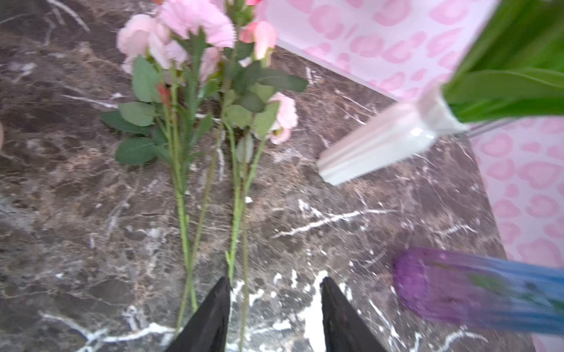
Question: Scanning the image column by column from left to right, which do you reach first, the pale pink bloom at <259, 32> or the white vase at <400, 132>?
Answer: the pale pink bloom

Question: Advising a photographer using on-camera flash on two matching objects: which risks being underexposed, the ruffled pink flower at <186, 15> or the pale pink bloom at <259, 32>?
Answer: the pale pink bloom

Question: If every pixel's x is replaced by image width minus x, does the ruffled pink flower at <186, 15> then sit to the right or left of the white vase at <400, 132>?
Answer: right

